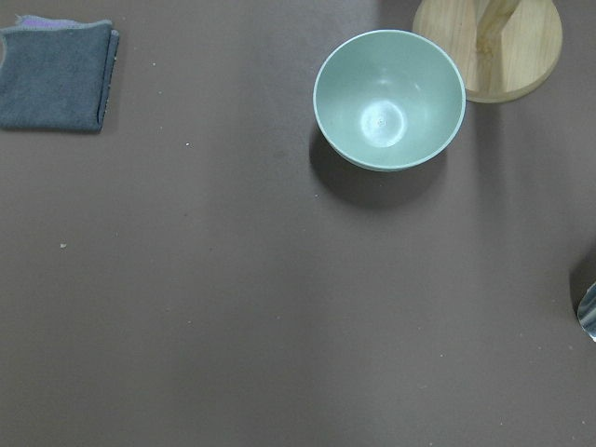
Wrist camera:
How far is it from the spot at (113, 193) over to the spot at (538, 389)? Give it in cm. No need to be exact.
Roughly 45 centimetres
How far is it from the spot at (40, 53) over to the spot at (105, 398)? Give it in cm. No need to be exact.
Roughly 38 centimetres
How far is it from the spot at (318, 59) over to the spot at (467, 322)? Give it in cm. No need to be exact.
Roughly 31 centimetres
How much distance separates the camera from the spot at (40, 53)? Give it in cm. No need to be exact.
Roughly 48 centimetres
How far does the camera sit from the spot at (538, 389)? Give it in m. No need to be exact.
Roughly 0.38 metres
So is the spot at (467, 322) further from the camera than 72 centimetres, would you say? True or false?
False
